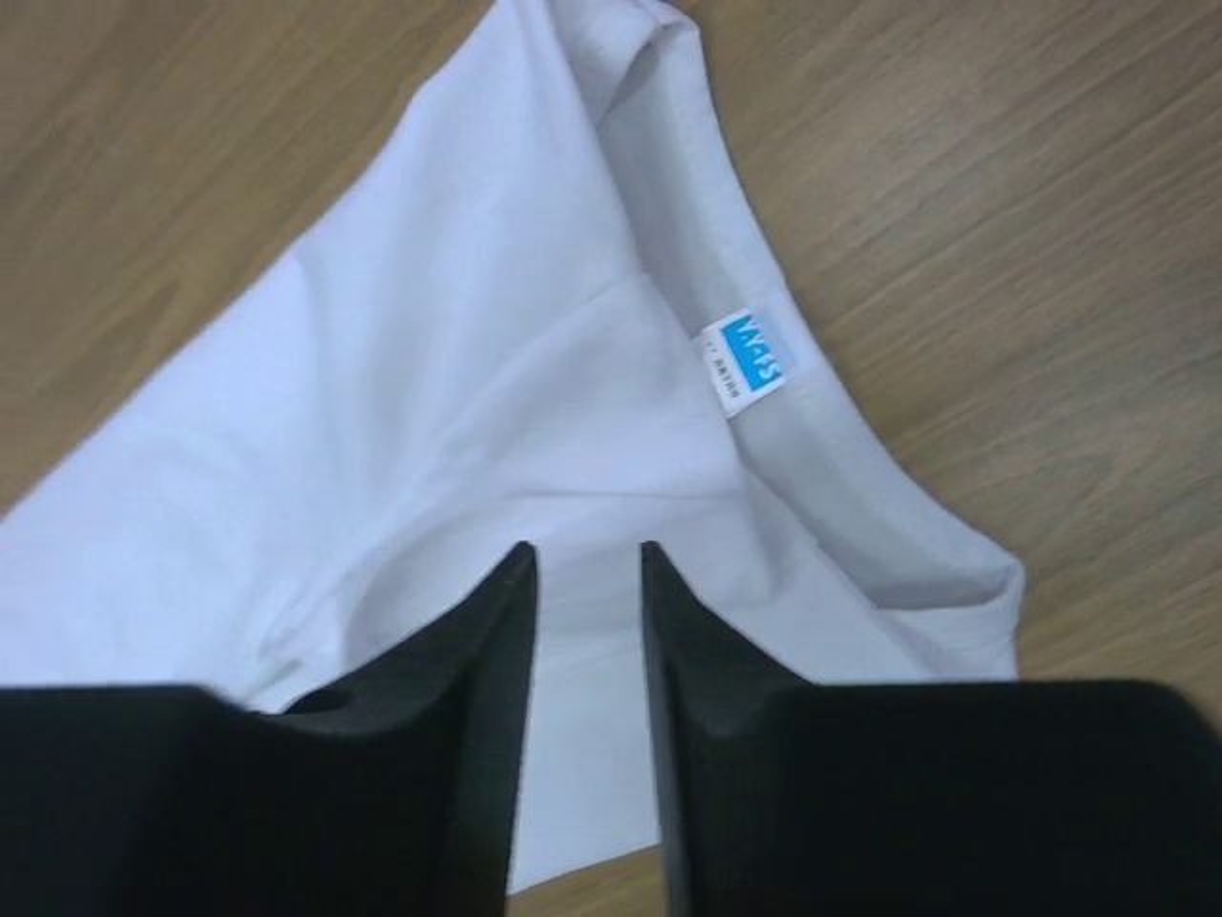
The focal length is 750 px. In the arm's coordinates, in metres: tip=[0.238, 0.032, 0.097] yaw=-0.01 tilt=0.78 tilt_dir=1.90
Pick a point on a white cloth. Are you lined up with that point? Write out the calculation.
White cloth: at (464, 373)
Going straight down, the gripper lands at: (683, 489)
Offset right in the image ≈ -0.072 m
Offset up in the image ≈ 0.035 m
Image right, in the arm's axes = (cos(yaw), sin(yaw)) = (cos(-0.01), sin(-0.01)) = (1.000, -0.010)
Image up, in the arm's axes = (-sin(yaw), cos(yaw)) = (0.010, 1.000)
Move = offset right × image right + offset up × image up = -0.072 × (1.000, -0.010) + 0.035 × (0.010, 1.000) = (-0.072, 0.036) m
Target = tip + move = (0.238, 0.032) + (-0.072, 0.036) = (0.166, 0.068) m
Length of the move = √((-0.072)² + 0.036²) = 0.080 m
Lined up (within 0.02 m)? 0.080 ≥ 0.02, so no
